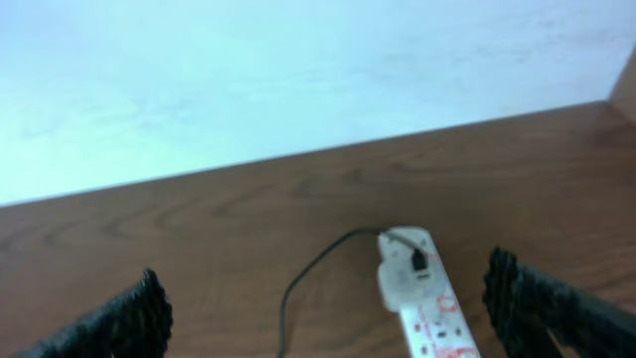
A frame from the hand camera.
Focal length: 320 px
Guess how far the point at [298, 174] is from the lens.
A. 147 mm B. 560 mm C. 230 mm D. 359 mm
B. 560 mm
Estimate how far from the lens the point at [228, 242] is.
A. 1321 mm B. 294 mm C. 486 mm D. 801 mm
C. 486 mm
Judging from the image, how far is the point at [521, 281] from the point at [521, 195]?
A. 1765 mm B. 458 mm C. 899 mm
B. 458 mm
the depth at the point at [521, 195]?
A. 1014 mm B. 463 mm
B. 463 mm
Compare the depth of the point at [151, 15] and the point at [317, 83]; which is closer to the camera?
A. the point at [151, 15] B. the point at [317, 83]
A. the point at [151, 15]
